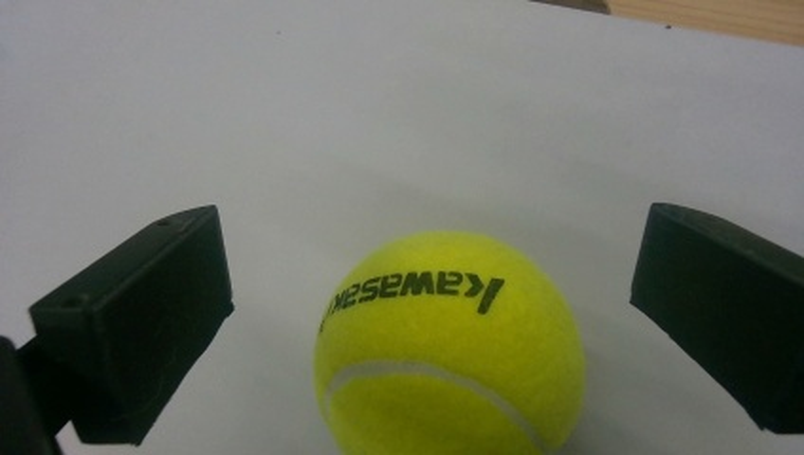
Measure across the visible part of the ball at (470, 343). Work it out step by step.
Physical size ≈ 6.2 cm
Endpoints: (317, 343), (581, 343)
Size in pixels = 581 − 317 = 264 px
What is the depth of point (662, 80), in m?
0.167
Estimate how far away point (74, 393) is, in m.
0.058
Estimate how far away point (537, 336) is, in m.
0.085
